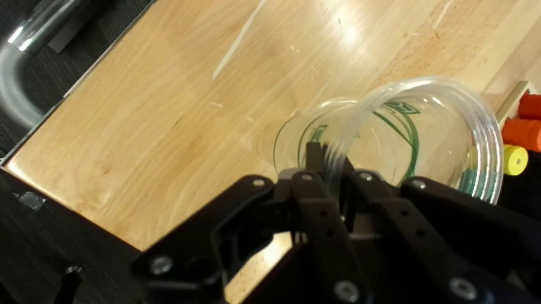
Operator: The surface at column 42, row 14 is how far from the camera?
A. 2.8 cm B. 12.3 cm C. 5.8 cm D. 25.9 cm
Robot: D
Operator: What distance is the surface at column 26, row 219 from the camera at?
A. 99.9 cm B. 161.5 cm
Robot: A
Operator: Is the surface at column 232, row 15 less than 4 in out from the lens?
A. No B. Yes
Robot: A
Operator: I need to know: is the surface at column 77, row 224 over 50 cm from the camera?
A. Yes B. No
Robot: A
